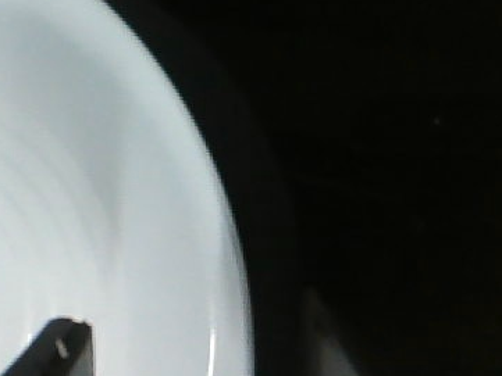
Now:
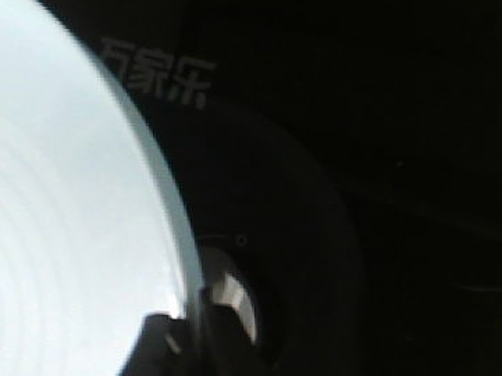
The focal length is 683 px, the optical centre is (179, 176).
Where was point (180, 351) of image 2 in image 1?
on the gripper
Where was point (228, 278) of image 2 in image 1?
out of view
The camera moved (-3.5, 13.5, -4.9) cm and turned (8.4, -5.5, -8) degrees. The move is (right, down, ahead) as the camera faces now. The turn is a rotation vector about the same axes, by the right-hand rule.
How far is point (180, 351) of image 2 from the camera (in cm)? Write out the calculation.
In image 1: it moves with the camera, so can't triangulate
Depth: about 9.7 cm
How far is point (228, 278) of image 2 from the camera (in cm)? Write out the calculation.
In image 1: out of view, so can't triangulate
Depth: about 17.8 cm
